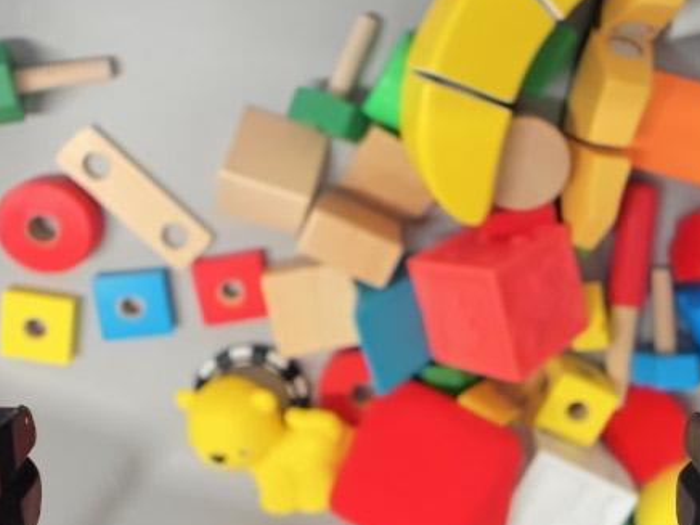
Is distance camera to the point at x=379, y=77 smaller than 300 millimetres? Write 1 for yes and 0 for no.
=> 0
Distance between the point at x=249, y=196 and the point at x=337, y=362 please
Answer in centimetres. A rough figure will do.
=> My estimate is 10 centimetres.
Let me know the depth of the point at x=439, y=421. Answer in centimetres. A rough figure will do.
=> I'd estimate 38 centimetres.
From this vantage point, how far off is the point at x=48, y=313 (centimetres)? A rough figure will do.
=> The depth is 43 centimetres.
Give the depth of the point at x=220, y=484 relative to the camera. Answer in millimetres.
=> Estimated at 469 millimetres.
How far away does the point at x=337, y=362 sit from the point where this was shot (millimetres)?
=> Its depth is about 427 millimetres.
